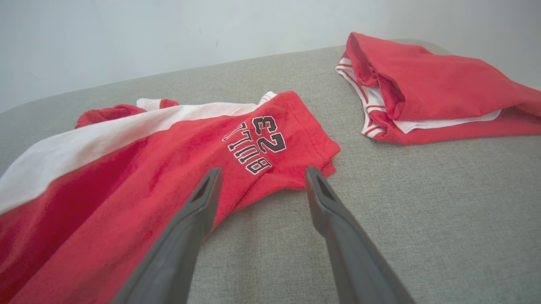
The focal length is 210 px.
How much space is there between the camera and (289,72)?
1.084 ft

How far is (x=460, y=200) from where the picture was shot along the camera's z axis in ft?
0.548

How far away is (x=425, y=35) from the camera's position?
21.21 inches

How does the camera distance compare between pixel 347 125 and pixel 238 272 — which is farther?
pixel 347 125

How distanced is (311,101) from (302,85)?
4.4cm

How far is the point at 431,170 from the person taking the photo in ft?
0.607

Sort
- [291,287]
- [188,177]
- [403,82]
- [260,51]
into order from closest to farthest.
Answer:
[291,287] → [188,177] → [403,82] → [260,51]

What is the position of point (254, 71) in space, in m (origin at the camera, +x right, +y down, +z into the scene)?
(-0.029, -0.167, 0.356)

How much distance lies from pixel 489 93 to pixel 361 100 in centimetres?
12.4

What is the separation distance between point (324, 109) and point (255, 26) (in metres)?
0.409

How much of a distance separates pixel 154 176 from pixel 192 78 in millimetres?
262

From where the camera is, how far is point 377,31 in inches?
21.03

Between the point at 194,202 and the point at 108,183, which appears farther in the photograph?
the point at 108,183

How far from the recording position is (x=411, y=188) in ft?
0.582

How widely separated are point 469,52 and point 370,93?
600 millimetres

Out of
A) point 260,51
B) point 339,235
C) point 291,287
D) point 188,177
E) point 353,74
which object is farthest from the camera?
point 260,51

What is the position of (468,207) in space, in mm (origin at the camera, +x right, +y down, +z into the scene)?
(161, 33, 163)

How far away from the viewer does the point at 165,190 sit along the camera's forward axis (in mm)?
165

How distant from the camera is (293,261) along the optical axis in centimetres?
15.6

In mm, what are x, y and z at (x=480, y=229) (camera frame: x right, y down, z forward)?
(163, 48, 153)

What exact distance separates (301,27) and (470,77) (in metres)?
0.428

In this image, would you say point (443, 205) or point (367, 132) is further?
point (367, 132)

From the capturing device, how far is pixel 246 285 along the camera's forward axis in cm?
15.1
